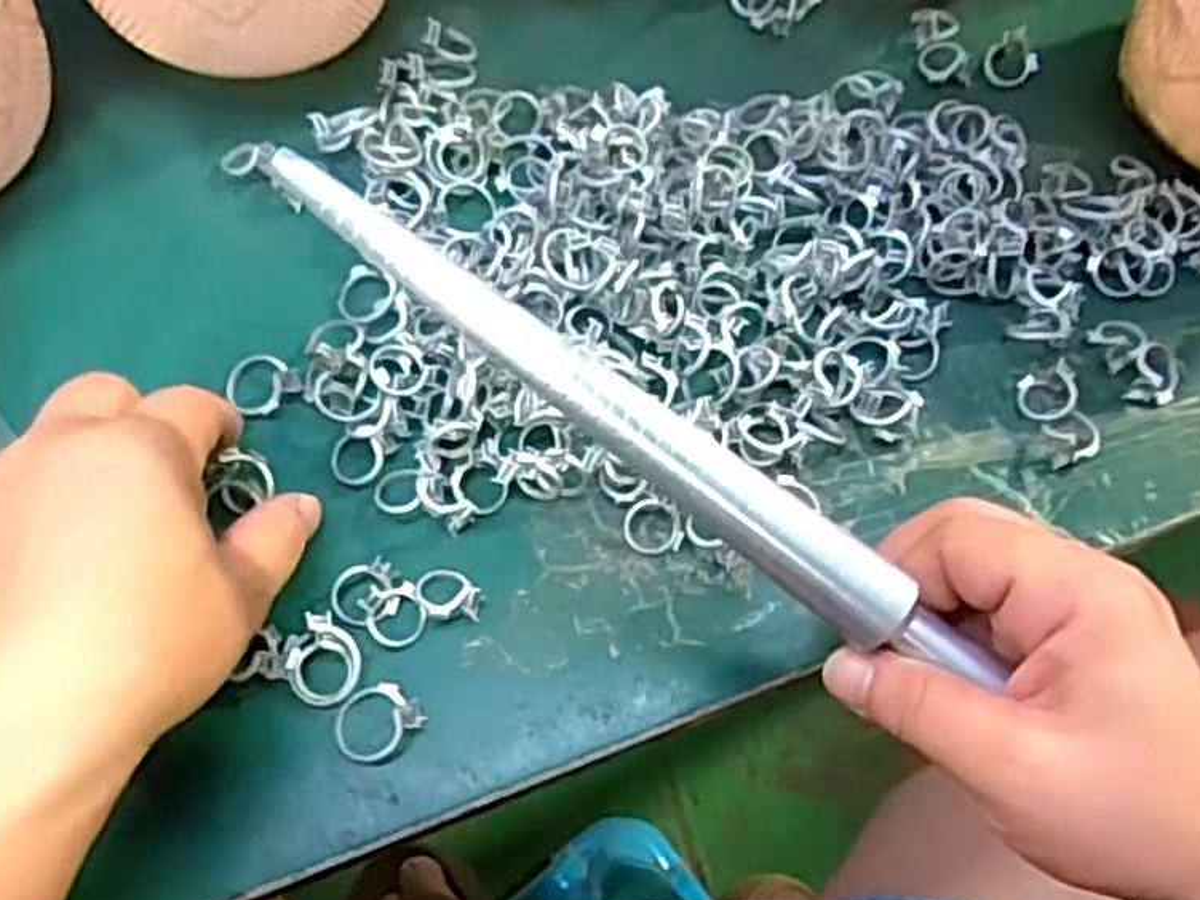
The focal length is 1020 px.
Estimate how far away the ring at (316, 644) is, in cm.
30.7
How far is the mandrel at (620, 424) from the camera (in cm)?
24.9
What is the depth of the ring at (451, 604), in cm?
31.6
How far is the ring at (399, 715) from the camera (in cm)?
30.1
